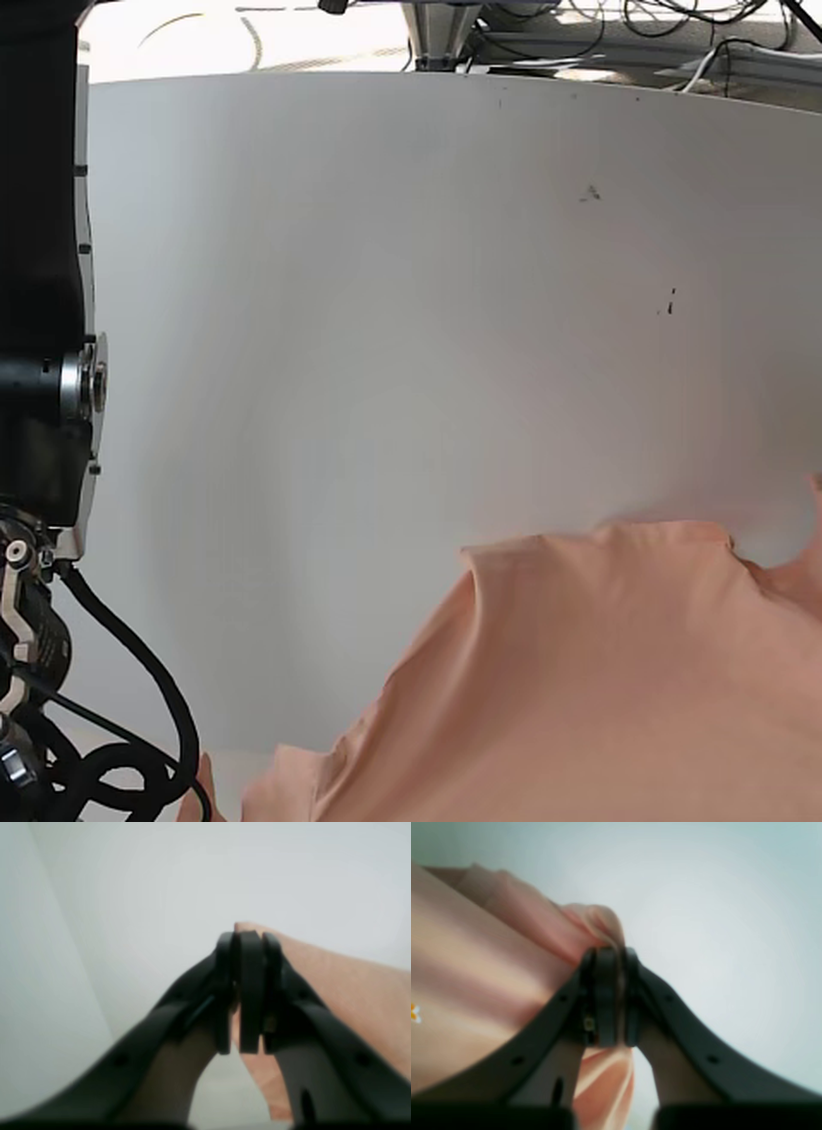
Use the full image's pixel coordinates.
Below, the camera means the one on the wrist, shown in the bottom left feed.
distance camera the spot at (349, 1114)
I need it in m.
0.054
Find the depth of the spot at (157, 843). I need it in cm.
65.1
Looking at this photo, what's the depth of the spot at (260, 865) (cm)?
61.6
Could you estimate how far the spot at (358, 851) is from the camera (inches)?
22.0
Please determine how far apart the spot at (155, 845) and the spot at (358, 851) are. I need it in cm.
44.8
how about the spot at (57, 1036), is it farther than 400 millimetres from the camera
yes
